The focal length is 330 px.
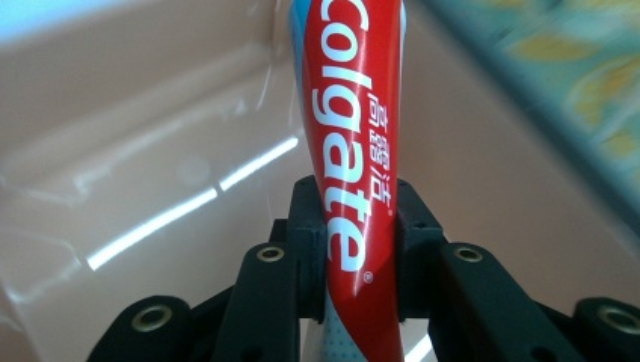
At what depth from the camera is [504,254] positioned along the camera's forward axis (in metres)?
0.152

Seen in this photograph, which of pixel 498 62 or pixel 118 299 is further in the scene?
pixel 118 299

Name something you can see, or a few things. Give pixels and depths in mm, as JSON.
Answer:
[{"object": "red tube", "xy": [352, 174], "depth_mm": 78}]

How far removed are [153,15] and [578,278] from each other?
20.6cm

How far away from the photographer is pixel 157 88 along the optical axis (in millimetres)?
173

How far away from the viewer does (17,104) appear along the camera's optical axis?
0.140 metres

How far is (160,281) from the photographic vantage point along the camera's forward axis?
15.0 cm

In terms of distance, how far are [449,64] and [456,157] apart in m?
0.041

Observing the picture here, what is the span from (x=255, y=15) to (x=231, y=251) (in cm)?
12.1

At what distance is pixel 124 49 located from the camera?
0.146 meters

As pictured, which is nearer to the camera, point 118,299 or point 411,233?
point 411,233

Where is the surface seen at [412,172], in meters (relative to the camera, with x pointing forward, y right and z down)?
(0.172, 0.049, -0.005)

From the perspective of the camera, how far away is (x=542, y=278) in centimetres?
14.2

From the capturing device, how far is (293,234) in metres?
0.076

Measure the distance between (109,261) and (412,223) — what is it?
5.56 inches

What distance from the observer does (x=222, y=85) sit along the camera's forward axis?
0.183 m

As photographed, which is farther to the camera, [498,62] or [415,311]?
[498,62]

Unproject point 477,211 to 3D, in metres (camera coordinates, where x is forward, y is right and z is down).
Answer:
(0.151, 0.073, 0.014)
